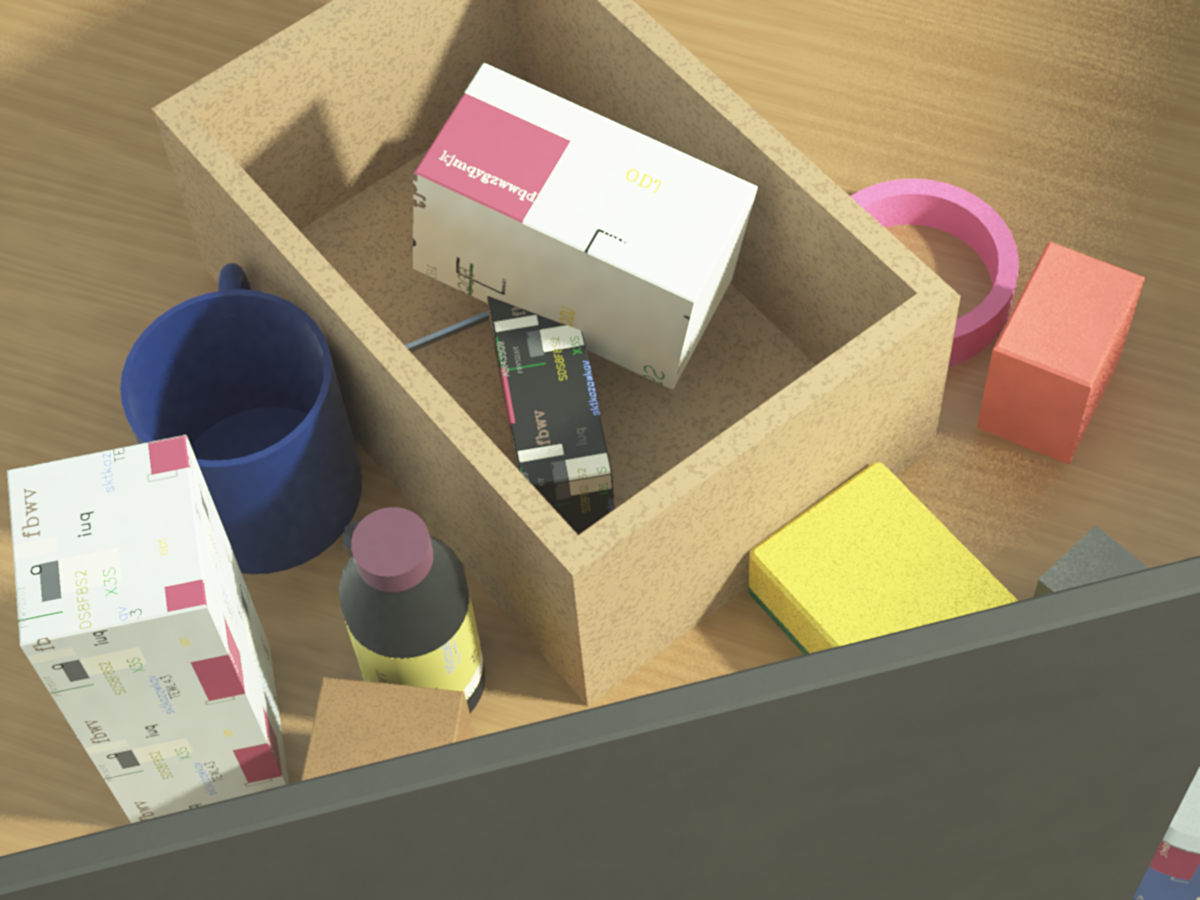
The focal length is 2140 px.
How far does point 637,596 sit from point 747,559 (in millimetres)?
71

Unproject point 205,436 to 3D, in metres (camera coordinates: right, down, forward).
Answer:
(-0.182, -0.006, 0.985)

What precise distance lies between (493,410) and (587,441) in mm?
85

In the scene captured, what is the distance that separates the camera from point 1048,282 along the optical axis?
36.72 inches

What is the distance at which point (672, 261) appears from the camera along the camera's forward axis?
88.8 centimetres

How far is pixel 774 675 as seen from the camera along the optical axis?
17.09 inches

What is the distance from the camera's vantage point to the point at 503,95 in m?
0.916

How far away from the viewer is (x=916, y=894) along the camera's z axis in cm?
56.4

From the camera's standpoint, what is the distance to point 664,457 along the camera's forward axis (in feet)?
3.181

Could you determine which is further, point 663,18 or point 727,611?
point 663,18

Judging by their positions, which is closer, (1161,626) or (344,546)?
(1161,626)

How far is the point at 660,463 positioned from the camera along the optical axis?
968 millimetres

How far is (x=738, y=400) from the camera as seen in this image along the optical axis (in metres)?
0.984

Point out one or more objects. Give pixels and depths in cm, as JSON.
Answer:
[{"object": "bottle", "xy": [410, 607], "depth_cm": 82.5}, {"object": "box", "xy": [145, 627], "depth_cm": 74.9}]

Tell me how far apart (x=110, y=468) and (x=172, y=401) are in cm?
17.5

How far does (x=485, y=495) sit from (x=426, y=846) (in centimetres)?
40.1

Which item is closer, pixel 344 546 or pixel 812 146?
pixel 344 546

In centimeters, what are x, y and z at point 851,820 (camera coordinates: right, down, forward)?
(5.9, 8.7, 50.3)
